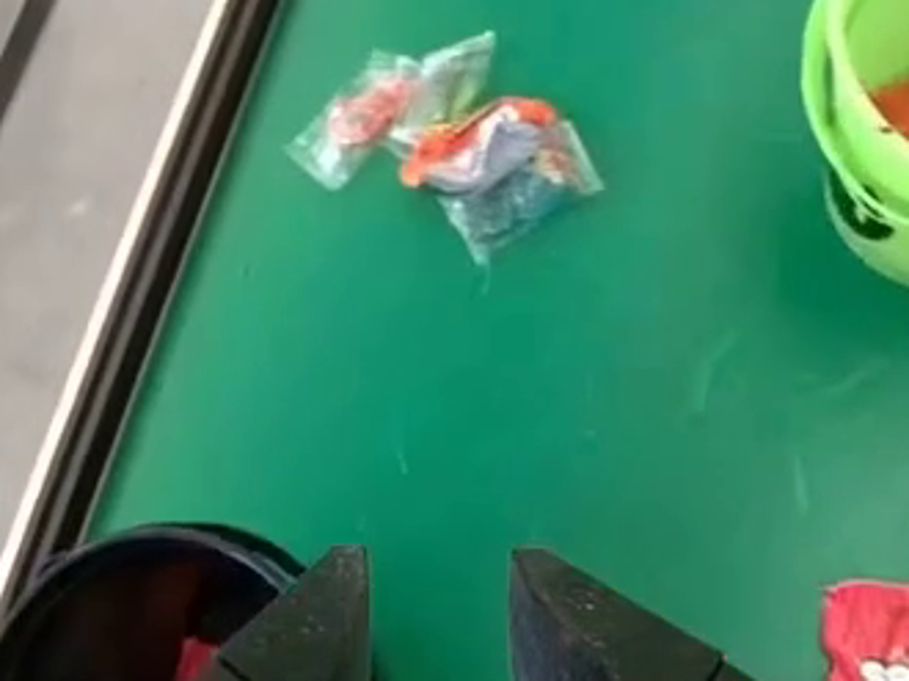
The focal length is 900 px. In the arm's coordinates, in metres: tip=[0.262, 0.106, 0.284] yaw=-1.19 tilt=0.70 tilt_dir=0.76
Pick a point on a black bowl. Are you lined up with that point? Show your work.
Black bowl: pixel (119, 649)
Where the gripper would land if it went straight down: (595, 663)
Error right in the image: about -0.199 m
Error up in the image: about 0.007 m
Image right, in the arm's axes = (cos(yaw), sin(yaw)) = (cos(-1.19), sin(-1.19)) = (0.372, -0.928)
Image up, in the arm's axes = (-sin(yaw), cos(yaw)) = (0.928, 0.372)
Move = error right * image right + error up * image up = -0.199 * (0.372, -0.928) + 0.007 * (0.928, 0.372) = (-0.068, 0.187) m
Target = tip + move = (0.262, 0.106) + (-0.068, 0.187) = (0.194, 0.293) m
Length of the move = sqrt((-0.068)^2 + 0.187^2) = 0.199 m
Lined up (within 0.02 m)? 0.199 >= 0.02, so no
